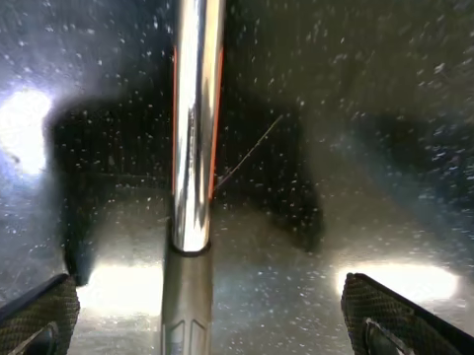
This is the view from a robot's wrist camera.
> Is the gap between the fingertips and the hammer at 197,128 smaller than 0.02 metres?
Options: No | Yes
No
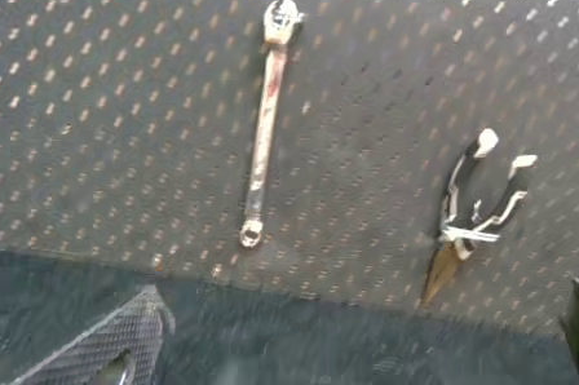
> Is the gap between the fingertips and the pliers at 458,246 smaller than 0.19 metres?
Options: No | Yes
No
